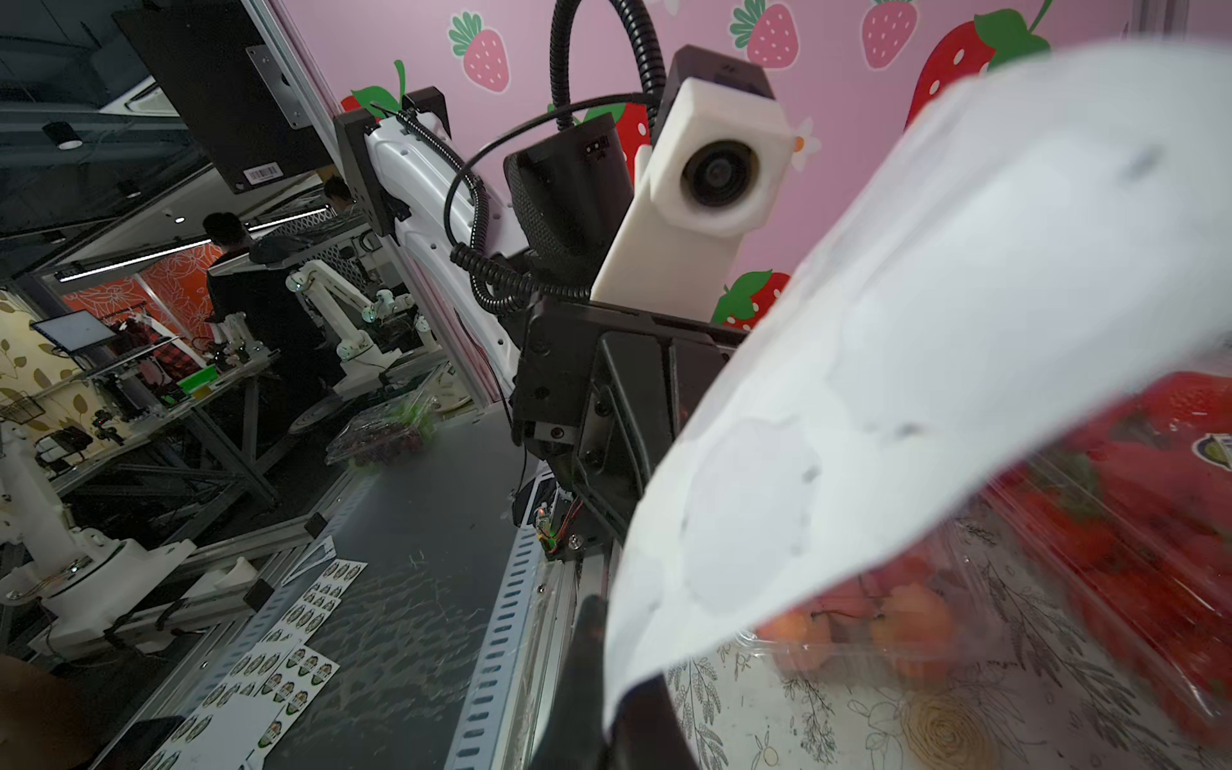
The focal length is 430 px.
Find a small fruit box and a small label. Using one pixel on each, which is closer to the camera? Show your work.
Small fruit box: at (900, 624), depth: about 24.1 cm
Small label: at (267, 172), depth: about 70.6 cm
Depths: 24.1 < 70.6
Answer: small fruit box
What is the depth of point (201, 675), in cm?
50.3
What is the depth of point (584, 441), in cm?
16.4
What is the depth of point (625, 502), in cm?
14.6
